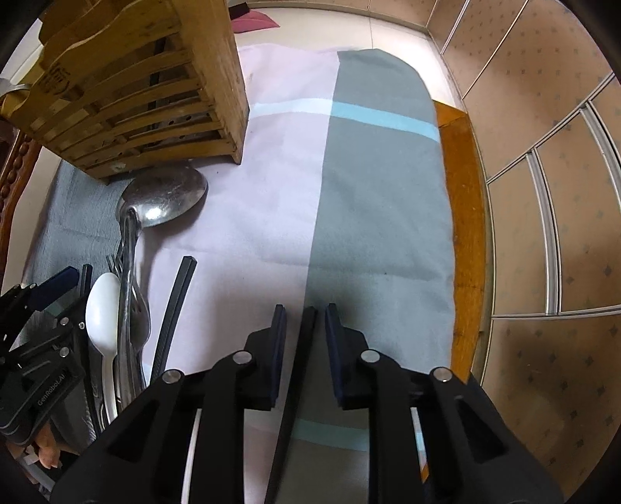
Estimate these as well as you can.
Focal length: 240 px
* **the point at (281, 189) range from camera:** 142mm
* **the point at (430, 73) depth (from camera):** 763mm
* **camera depth of the point at (288, 254):** 134mm
* **the point at (172, 149) distance from lens:** 125mm
* **depth of the point at (268, 278):** 132mm
* **the point at (268, 278) to the point at (288, 254) straight line:** 17mm
